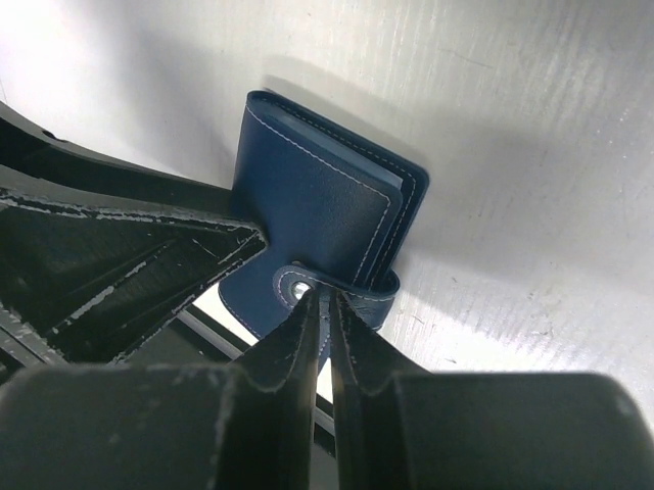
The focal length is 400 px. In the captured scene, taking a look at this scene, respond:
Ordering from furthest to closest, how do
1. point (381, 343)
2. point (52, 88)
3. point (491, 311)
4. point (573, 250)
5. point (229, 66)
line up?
point (52, 88)
point (229, 66)
point (491, 311)
point (573, 250)
point (381, 343)

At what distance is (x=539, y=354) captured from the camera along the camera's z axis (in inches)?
5.33

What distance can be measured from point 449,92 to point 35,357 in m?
0.154

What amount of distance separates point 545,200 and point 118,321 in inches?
5.78

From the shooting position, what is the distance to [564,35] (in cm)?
9.9

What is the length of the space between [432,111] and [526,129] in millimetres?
29

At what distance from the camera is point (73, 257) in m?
0.129

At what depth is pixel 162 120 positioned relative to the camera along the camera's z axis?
0.208 m

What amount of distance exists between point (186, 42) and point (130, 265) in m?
0.105

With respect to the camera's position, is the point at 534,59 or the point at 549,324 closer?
the point at 534,59

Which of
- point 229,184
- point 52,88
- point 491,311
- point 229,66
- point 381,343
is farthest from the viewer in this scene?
point 52,88

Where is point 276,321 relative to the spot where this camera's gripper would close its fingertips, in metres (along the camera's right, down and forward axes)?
(-0.022, 0.015, 0.034)

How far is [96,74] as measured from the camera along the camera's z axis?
0.741ft

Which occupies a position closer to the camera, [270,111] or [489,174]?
[489,174]

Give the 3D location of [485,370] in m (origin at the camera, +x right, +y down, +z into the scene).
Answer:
(0.060, 0.045, 0.150)

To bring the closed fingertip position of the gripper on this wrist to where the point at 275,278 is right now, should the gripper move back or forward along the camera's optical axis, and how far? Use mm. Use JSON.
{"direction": "forward", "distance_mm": 21}

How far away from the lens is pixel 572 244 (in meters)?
0.116

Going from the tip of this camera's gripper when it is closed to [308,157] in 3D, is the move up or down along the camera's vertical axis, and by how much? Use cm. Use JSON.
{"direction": "up", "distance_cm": 5.1}

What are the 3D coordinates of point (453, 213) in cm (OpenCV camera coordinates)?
(4.2, -1.2, 13.4)

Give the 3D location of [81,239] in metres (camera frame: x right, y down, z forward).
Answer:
(-0.080, -0.004, 0.129)

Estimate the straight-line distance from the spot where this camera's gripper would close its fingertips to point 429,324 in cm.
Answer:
4.4

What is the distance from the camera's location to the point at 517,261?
128 mm

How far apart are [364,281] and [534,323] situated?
2.37 inches

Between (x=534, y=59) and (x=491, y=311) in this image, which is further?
(x=491, y=311)

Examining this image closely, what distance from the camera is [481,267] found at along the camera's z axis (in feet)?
0.445

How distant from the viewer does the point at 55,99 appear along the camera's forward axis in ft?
0.872

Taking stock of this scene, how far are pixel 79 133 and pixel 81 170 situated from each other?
140 millimetres
